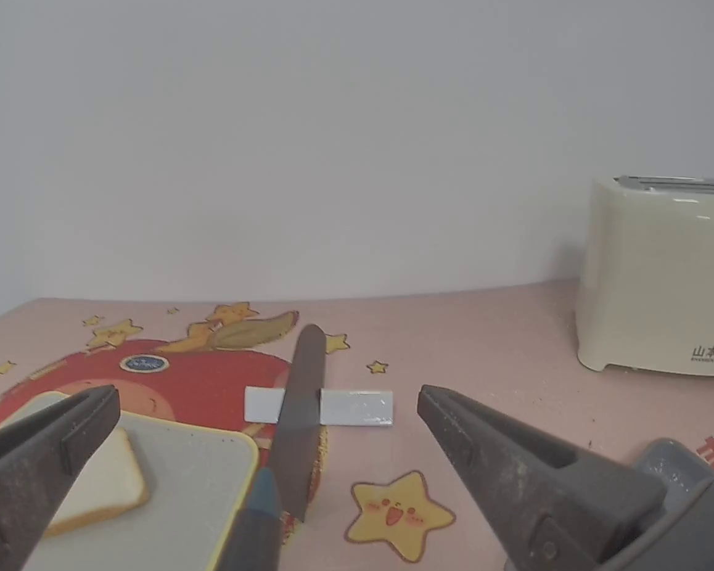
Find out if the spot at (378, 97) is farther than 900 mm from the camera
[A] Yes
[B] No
B
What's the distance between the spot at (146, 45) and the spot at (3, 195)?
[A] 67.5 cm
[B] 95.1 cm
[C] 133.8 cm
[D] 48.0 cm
D
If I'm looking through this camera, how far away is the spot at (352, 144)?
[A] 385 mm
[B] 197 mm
A
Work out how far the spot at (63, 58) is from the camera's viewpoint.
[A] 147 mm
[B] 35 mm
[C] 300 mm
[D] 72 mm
C
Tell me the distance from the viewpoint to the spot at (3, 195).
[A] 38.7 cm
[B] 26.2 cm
A
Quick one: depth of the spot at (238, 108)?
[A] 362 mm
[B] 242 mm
A
